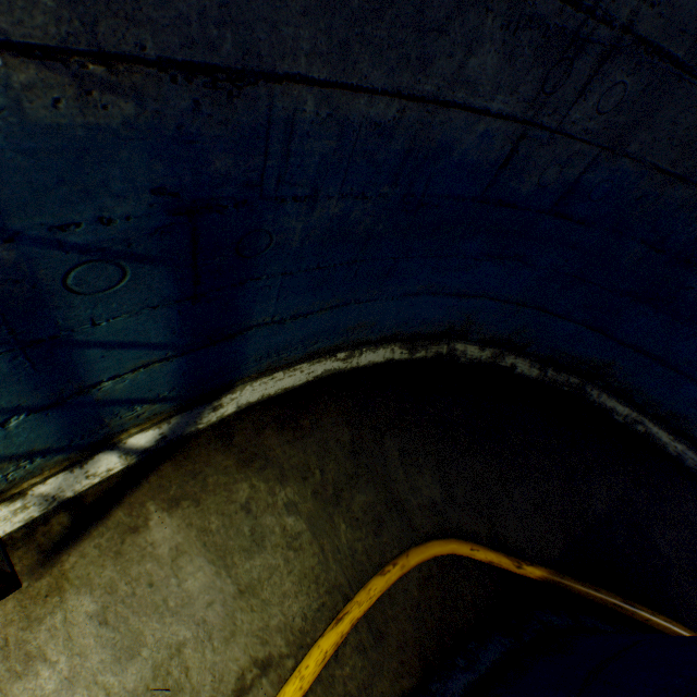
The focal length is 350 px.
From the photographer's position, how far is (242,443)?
188 centimetres

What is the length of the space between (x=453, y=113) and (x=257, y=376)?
1.51 meters

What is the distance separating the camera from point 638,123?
1.53 metres

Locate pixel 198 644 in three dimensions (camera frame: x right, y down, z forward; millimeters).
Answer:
(-590, 1165, 1373)

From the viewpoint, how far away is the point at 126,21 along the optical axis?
23.9 inches

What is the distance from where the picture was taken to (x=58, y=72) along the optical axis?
602mm

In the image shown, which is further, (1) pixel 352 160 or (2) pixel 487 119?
(2) pixel 487 119

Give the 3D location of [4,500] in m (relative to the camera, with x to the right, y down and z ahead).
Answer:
(-1.31, 0.58, 1.33)

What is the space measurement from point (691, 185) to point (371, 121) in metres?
1.81

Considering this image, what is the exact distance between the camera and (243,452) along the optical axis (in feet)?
6.10

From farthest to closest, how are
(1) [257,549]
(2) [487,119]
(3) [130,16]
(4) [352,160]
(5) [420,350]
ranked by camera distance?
(5) [420,350] → (1) [257,549] → (2) [487,119] → (4) [352,160] → (3) [130,16]

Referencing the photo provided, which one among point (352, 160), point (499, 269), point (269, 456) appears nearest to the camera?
point (352, 160)

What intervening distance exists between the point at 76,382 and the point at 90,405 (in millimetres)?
172

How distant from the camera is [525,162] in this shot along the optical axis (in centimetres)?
156

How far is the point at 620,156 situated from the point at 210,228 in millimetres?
1878

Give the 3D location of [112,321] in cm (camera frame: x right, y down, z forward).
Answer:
(-73, -8, 107)

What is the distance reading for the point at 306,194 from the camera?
3.83 ft

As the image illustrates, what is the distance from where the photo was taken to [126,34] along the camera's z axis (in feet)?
2.03

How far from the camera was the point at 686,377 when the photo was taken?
2.57 meters

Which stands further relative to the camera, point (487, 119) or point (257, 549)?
point (257, 549)

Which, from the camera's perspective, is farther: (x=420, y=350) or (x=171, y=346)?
(x=420, y=350)

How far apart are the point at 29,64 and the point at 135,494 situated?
1.60m

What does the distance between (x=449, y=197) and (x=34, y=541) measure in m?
2.25
